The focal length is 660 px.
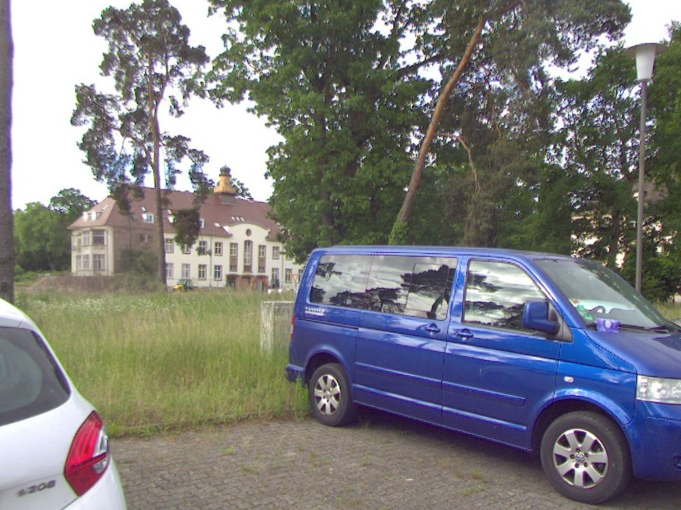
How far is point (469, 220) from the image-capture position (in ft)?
112

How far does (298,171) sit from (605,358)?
33.5m

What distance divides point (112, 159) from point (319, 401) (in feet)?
147

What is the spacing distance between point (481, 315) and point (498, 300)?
63 centimetres

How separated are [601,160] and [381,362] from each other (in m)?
41.5

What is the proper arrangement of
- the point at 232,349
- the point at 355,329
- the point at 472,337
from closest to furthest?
the point at 472,337 < the point at 355,329 < the point at 232,349

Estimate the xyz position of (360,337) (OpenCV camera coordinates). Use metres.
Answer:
(0.21, 0.83, 6.86)

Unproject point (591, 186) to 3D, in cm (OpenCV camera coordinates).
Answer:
(1736, -454, 4623)

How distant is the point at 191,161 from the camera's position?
1936 inches

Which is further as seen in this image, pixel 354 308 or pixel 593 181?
pixel 593 181

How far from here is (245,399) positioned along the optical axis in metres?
7.57

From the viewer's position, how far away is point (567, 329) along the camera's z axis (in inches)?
203

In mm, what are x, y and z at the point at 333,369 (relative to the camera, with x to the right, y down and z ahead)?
(-79, 1201, 7188)

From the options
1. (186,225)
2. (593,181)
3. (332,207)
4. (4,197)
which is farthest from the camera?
(186,225)

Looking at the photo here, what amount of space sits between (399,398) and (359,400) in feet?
2.01

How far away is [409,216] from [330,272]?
3168 cm

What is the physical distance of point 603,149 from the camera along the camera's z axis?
48071 millimetres

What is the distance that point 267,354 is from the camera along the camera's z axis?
346 inches

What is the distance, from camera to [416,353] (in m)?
6.27

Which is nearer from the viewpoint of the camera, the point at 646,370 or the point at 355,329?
the point at 646,370

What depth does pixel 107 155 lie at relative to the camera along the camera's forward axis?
49.1 meters

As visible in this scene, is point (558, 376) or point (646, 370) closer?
point (646, 370)

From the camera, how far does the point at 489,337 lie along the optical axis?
571 cm
